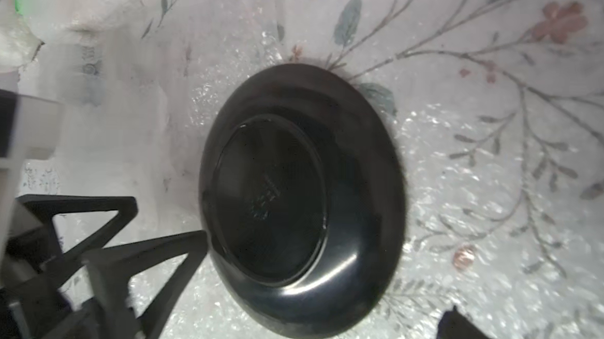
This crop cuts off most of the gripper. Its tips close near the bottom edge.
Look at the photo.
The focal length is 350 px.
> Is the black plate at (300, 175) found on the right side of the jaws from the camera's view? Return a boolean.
true
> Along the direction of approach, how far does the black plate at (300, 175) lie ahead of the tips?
roughly 98 millimetres
